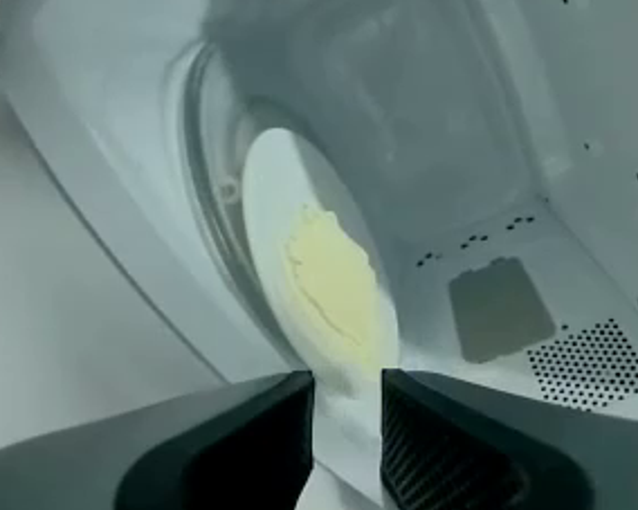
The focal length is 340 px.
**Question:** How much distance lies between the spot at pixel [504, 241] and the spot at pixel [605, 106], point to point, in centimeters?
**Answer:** 16.5

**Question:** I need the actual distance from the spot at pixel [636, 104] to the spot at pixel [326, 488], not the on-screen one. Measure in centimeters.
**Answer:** 28.4

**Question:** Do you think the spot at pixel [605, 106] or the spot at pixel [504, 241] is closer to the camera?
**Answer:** spot at pixel [605, 106]

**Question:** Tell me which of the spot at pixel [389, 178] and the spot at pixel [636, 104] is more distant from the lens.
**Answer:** spot at pixel [389, 178]

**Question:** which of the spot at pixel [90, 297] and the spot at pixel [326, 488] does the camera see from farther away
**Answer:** spot at pixel [326, 488]

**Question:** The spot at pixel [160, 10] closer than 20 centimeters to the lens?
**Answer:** Yes.

